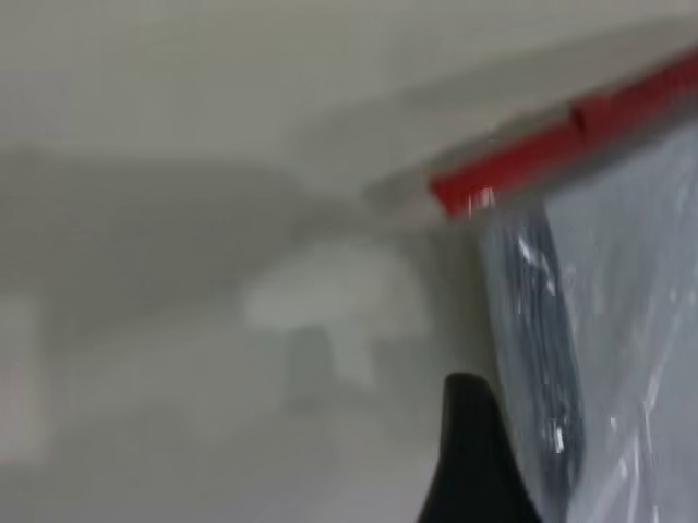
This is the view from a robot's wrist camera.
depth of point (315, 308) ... 0.188m
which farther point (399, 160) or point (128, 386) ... Point (399, 160)
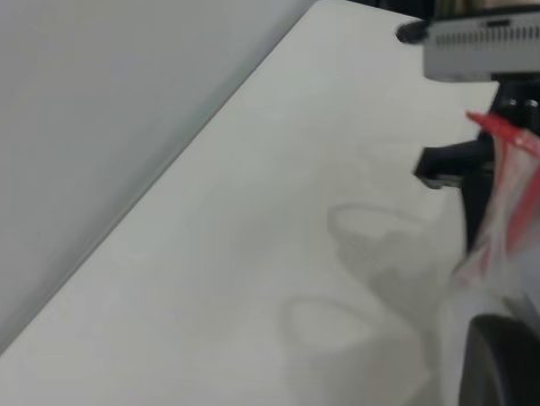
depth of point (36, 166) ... 0.413m
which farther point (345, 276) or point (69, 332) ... Point (345, 276)
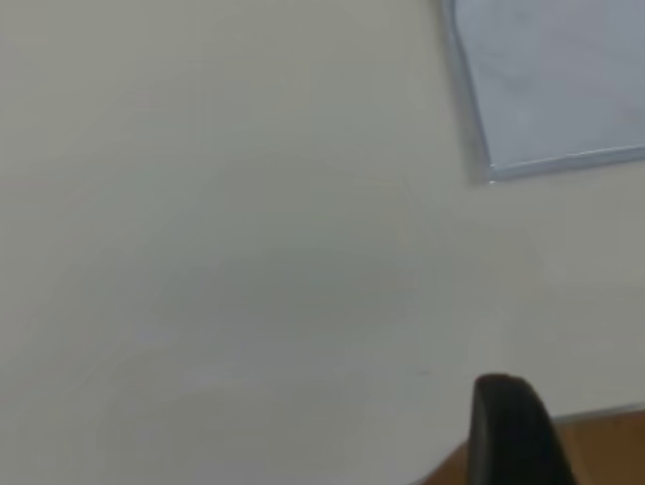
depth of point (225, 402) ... 0.473m
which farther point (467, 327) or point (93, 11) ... Point (93, 11)
